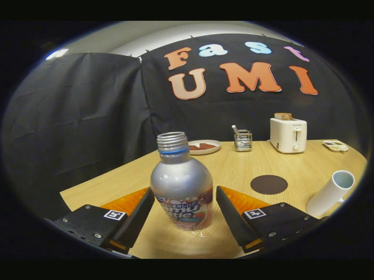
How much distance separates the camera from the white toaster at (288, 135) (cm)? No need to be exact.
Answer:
roughly 39 centimeters
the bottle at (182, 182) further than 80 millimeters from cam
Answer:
yes
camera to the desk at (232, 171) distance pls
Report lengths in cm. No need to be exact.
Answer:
roughly 40 centimeters
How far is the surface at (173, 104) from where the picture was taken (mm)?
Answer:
roughly 1146 millimeters
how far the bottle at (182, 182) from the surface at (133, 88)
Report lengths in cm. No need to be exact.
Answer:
roughly 136 centimeters
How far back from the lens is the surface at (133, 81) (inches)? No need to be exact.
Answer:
roughly 44 inches
